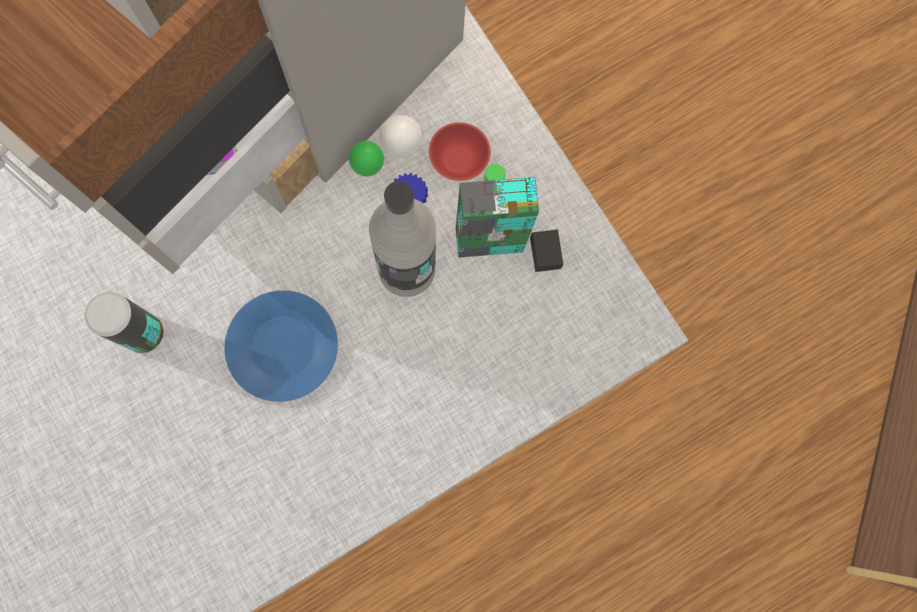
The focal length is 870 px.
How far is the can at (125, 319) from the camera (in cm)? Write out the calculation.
Physical span ≈ 5.0 cm
Edges: (114, 341), (134, 303)
Span in the image = √((134 − 114)² + (341 − 303)²) = 43 px
Distance = focal length × physical span / span in the image = 870 × 5.0 / 43 = 101.2 cm
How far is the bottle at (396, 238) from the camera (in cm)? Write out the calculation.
Physical span ≈ 7.3 cm
Edges: (370, 238), (435, 238)
Span in the image = 435 − 370 = 65 px
Distance = focal length × physical span / span in the image = 870 × 7.3 / 65 = 97.7 cm
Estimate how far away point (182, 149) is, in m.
0.834
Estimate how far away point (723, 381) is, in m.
1.971
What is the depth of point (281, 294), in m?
1.136
